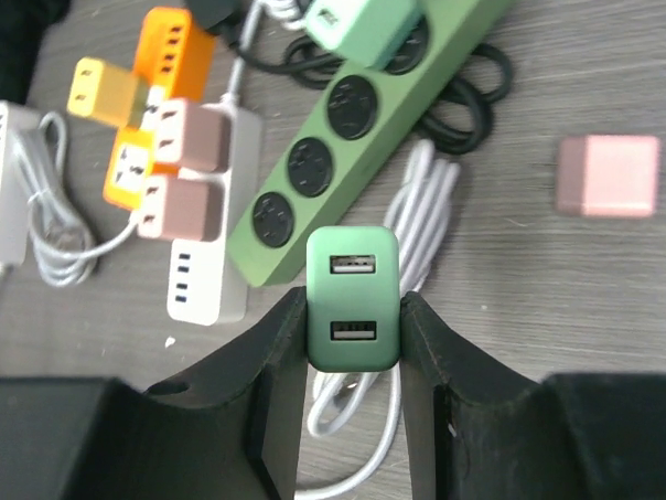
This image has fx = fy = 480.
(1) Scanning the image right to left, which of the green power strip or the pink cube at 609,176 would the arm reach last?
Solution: the green power strip
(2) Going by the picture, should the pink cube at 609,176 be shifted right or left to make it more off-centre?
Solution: right
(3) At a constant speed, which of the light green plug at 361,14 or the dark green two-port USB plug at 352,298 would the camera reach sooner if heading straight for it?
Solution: the dark green two-port USB plug
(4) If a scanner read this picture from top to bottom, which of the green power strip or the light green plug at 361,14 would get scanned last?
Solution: the green power strip
